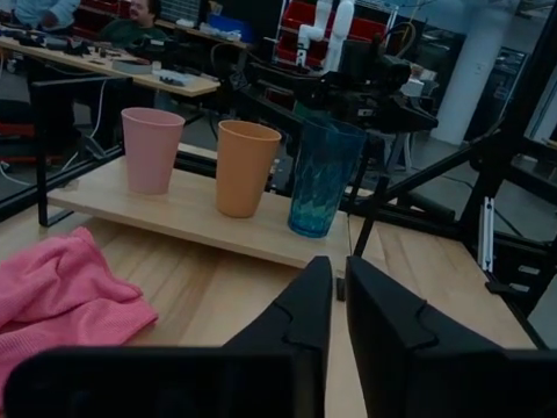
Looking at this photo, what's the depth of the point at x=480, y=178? The camera is 736 mm from the point at x=480, y=178.
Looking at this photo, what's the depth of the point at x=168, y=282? The camera is 454 mm from the point at x=168, y=282.
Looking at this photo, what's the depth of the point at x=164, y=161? The camera is 537 mm from the point at x=164, y=161.
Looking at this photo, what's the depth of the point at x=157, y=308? The camera is 412 mm from the point at x=157, y=308.
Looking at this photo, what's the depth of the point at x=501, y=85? The camera is 4196 mm from the point at x=501, y=85.
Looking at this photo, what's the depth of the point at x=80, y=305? The camera is 358 mm from the point at x=80, y=305.
